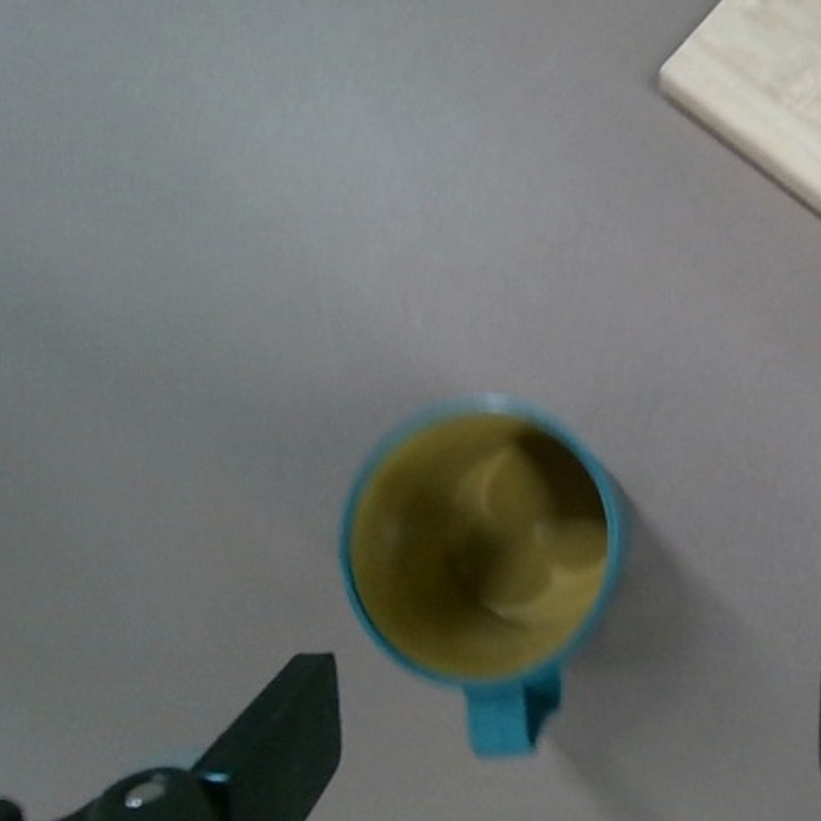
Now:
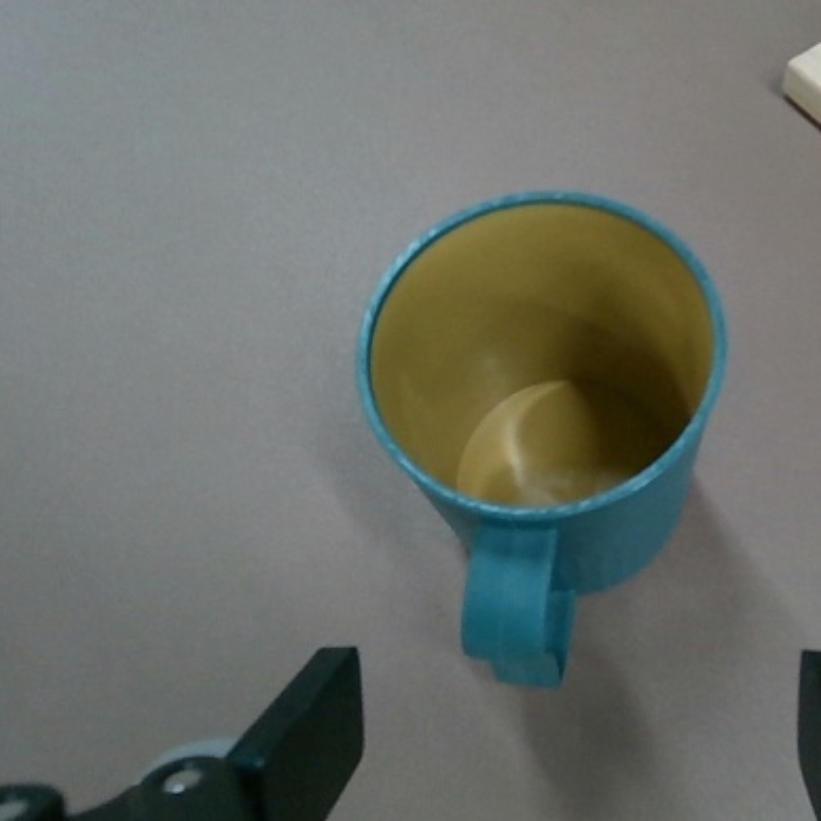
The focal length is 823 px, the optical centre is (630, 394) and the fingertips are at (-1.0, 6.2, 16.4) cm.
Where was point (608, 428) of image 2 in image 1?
[557, 482]
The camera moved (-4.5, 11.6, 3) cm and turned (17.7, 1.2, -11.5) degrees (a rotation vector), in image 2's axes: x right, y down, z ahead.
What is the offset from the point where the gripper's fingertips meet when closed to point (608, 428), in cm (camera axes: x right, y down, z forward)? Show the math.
In image 1: (557, 482)
Lens distortion: small
With the camera's turn undone = (557, 482) rotated by (-17.7, -1.2, 11.5) degrees = (488, 735)
Disparity in y = 735 - 428 = 307 px
Pixels from centre = 735 - 394 = 341 px
Depth = (focal length × move down - pixels from centre × move ahead) / disparity = (823 × 11.6 - 341 × 3) / 307 = (9546.8 - 1023) / 307 = 8523.8 / 307 = 27.8 cm
Right of the camera = (x - centre x) × depth / focal length = (608 - 630) × 27.8 / 823 = -0.7 cm
Down from the camera = (y - centre y) × depth / focal length = (428 - 394) × 27.8 / 823 = 1.1 cm
Offset = (right, down, depth) - fingertips = (-0.7, 1.1, 27.8) - (-1.0, 6.2, 16.4) = (0.3, -5.1, 11.4) cm
Between the fingers? no
